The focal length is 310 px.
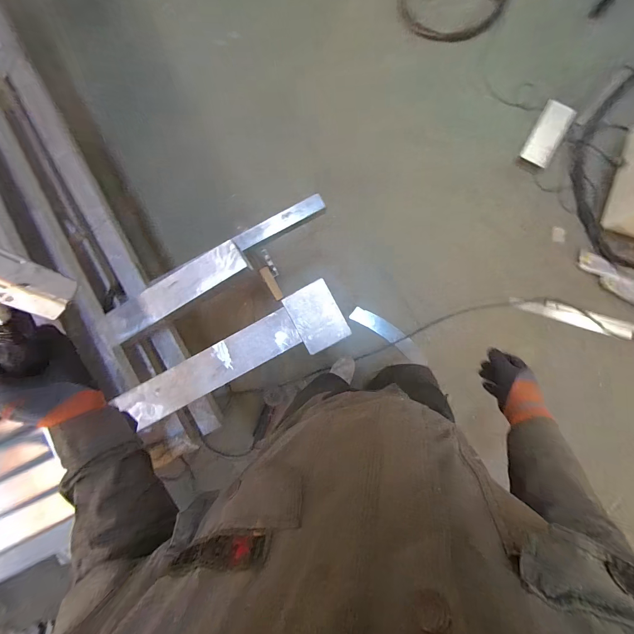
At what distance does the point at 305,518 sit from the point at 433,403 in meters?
0.631

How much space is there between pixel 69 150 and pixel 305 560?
139.0 cm

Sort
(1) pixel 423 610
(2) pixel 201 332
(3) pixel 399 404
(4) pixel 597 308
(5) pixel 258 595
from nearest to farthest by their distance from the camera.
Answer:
(1) pixel 423 610 → (5) pixel 258 595 → (3) pixel 399 404 → (2) pixel 201 332 → (4) pixel 597 308

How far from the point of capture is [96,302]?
0.903 metres

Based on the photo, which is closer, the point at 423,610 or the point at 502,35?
the point at 423,610

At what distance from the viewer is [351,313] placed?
1480mm

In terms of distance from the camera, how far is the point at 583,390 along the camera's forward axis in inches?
56.44

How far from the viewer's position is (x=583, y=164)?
4.876 ft

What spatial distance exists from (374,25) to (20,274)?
1.895 metres

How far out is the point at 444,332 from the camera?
4.868 feet

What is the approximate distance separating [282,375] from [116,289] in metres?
0.770

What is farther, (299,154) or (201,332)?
(299,154)

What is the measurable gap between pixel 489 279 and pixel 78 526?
5.395 ft

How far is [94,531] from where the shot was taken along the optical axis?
14.62 inches

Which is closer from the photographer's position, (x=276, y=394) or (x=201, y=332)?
(x=201, y=332)

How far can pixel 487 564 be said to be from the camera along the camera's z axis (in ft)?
0.700

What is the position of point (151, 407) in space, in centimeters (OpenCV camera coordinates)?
(-40.8, 22.4, 76.6)

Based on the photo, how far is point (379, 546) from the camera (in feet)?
0.735

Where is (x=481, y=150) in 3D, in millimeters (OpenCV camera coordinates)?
(765, -773, 1443)

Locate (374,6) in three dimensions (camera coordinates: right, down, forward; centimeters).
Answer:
(27.1, -145.7, 145.8)

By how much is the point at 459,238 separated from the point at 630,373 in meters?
0.977

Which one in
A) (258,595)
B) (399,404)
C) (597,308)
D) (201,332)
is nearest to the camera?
(258,595)

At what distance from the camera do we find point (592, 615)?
19.2cm
